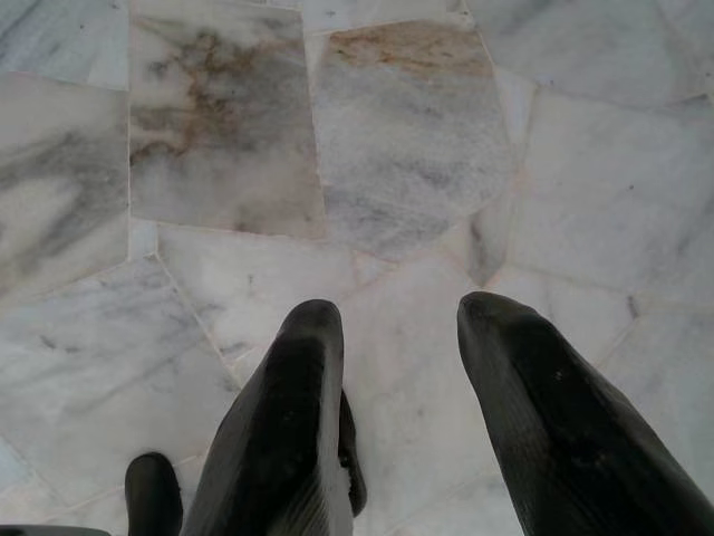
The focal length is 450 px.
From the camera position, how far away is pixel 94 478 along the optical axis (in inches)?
26.04

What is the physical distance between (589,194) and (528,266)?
17.1 cm

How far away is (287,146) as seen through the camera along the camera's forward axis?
0.76m

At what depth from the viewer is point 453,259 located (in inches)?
28.31

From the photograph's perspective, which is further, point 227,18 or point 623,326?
point 227,18

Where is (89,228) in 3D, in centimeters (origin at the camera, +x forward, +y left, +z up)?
(73.4, 43.9, 6.0)

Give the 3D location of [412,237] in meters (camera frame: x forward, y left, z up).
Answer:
(0.725, -0.088, 0.045)

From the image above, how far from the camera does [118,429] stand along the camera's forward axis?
67.4 centimetres

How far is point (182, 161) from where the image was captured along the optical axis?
75.3 centimetres

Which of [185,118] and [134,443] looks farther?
[185,118]

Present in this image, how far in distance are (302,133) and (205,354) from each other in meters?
0.39

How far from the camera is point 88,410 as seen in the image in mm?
680

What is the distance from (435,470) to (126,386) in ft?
1.58

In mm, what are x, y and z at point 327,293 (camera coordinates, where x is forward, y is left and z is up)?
(709, 47, -44)

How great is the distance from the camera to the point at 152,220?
2.405 feet

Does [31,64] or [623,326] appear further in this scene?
[31,64]

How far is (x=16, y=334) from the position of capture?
70.4 cm

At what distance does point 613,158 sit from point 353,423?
0.63 metres

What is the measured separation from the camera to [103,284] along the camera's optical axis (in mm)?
715

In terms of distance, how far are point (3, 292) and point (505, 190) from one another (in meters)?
0.83

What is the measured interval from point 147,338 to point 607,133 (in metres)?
0.85
